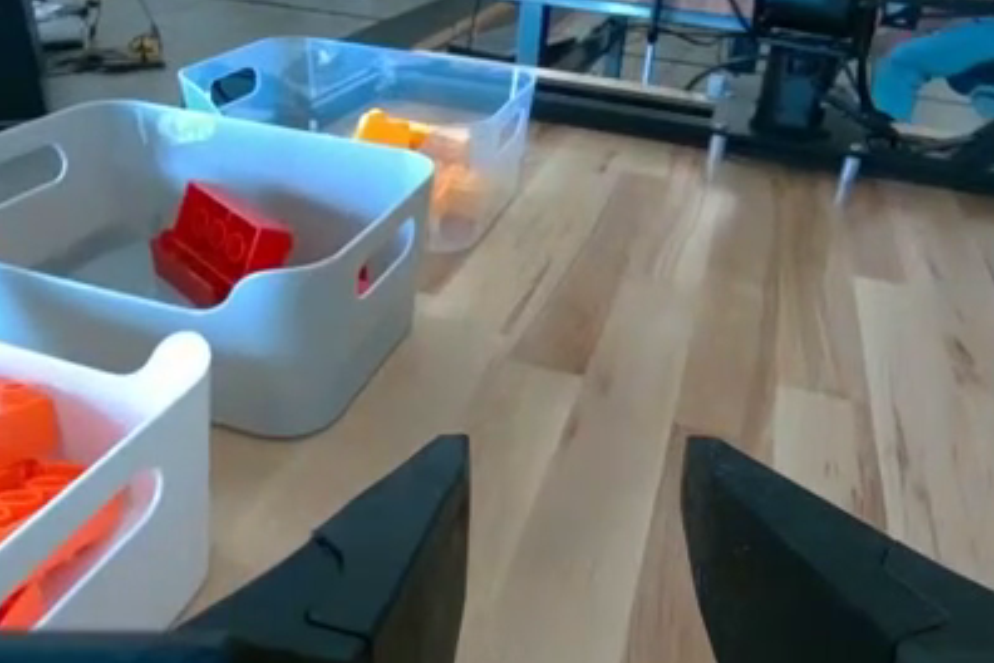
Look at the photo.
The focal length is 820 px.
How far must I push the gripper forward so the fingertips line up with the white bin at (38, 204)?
The white bin at (38, 204) is 28.9 centimetres ahead.

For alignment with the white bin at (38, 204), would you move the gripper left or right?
The answer is left.

